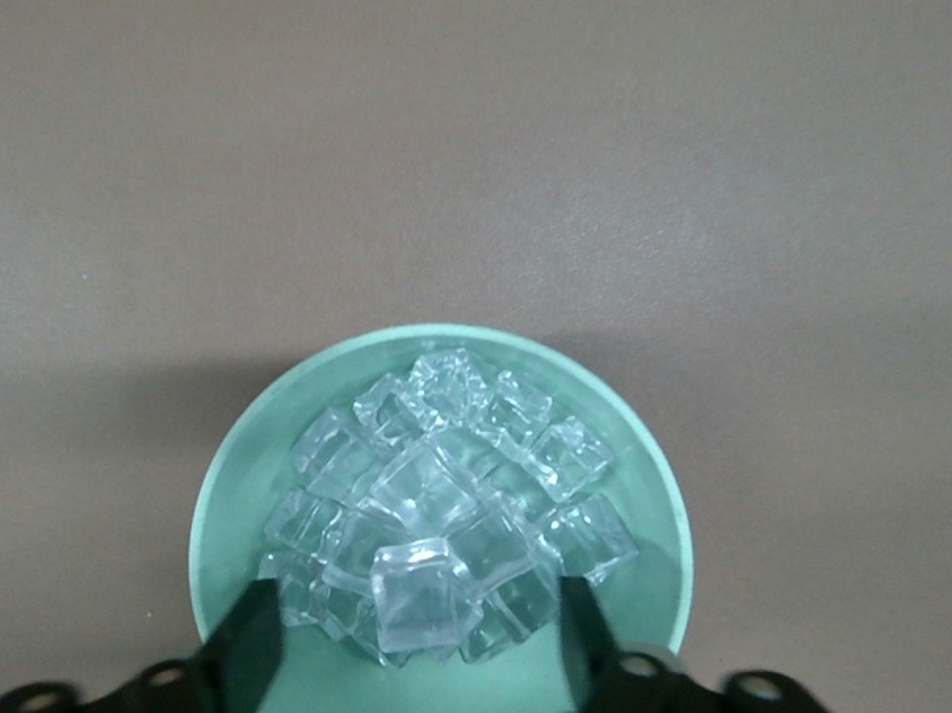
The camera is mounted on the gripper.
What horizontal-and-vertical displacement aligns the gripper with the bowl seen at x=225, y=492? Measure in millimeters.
left: 52 mm and up: 29 mm
